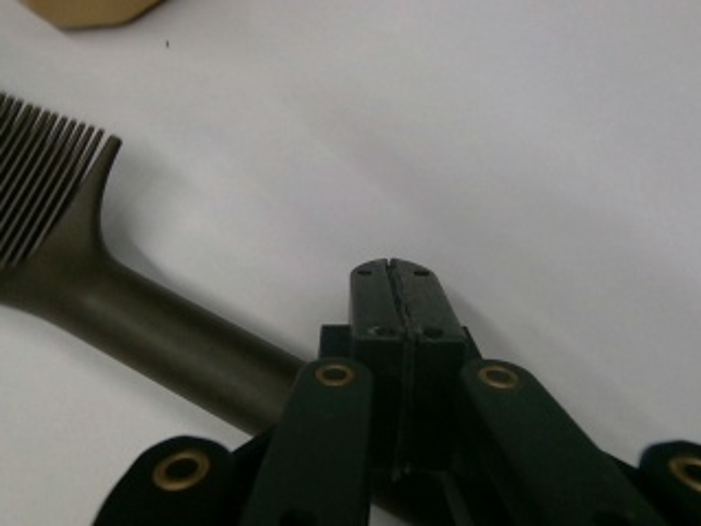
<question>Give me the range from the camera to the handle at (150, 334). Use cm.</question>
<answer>10.6 centimeters.</answer>
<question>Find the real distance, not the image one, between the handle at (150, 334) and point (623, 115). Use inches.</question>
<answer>5.8 inches.</answer>
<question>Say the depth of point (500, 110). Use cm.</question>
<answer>14.5 centimeters.</answer>
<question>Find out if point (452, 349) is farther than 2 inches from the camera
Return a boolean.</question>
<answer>True</answer>
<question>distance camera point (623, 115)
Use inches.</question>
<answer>5.8 inches.</answer>
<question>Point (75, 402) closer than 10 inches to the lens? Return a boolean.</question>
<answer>True</answer>
